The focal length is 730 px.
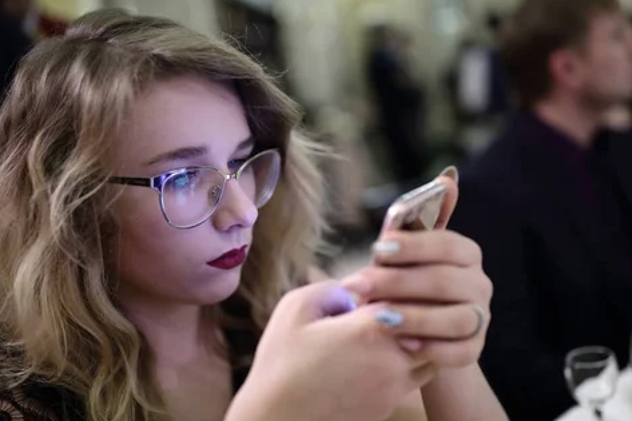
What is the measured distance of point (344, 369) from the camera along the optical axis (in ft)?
1.94

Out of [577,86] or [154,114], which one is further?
[577,86]

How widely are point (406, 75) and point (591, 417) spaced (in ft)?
19.9

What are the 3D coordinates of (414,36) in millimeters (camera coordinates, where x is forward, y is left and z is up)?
(7478, -1018, 1786)

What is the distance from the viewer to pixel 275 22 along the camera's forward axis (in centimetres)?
612

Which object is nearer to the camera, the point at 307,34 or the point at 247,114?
the point at 247,114

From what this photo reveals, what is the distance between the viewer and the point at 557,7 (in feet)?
7.00

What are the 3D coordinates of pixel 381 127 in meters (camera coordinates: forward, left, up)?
(6.95, -0.63, 0.79)

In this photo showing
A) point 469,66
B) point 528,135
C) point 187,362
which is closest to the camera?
point 187,362

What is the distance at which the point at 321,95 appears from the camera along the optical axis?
677cm

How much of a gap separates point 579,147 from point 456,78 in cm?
524

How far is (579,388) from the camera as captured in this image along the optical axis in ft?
3.45

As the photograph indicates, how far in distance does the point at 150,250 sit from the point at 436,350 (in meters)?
0.41

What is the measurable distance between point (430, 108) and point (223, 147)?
6943 millimetres

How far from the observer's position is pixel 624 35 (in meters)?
2.13

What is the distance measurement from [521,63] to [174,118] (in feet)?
5.33

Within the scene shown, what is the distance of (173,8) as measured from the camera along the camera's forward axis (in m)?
3.80

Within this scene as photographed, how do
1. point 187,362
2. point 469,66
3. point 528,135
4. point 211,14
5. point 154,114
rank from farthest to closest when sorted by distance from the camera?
point 469,66 → point 211,14 → point 528,135 → point 187,362 → point 154,114

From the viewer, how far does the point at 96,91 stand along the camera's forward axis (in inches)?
32.8

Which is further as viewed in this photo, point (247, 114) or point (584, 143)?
point (584, 143)

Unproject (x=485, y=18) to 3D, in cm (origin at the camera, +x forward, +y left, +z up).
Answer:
(675, -158, 179)

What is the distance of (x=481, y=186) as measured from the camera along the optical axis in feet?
6.00

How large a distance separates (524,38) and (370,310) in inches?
71.9
